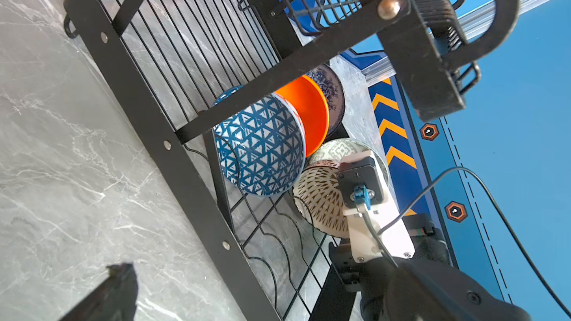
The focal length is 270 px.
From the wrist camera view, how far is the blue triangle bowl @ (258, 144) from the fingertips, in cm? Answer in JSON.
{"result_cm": 20.1}
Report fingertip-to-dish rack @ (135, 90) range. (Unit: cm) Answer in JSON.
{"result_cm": 18.1}
